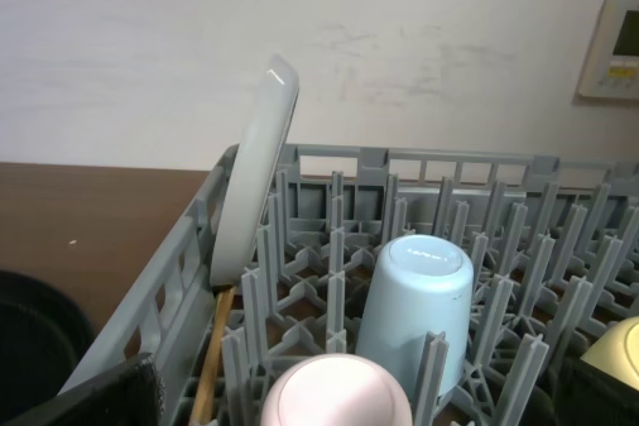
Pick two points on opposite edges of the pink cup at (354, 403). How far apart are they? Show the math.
True size ≈ 5.6 cm
Edge pixels: (264, 403), (408, 403)
Apparent size = 408 − 264 = 144 px
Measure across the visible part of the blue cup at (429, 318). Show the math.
True size ≈ 6.3 cm
Edge pixels: (365, 308), (467, 325)
Apparent size = √((467 − 365)² + (325 − 308)²) = 103 px
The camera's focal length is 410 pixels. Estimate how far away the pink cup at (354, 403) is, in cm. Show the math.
Depth = focal length × true size / apparent size = 410 × 5.6 / 144 = 15.9 cm
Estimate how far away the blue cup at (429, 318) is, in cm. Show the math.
Depth = focal length × true size / apparent size = 410 × 6.3 / 103 = 25.1 cm
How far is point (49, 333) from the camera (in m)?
0.317
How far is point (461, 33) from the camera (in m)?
0.540
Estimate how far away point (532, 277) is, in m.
0.331
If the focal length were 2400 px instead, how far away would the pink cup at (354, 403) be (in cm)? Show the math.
Depth = focal length × true size / apparent size = 2400 × 5.6 / 144 = 93.3 cm
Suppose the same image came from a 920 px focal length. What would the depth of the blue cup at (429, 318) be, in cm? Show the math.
Depth = focal length × true size / apparent size = 920 × 6.3 / 103 = 56.3 cm
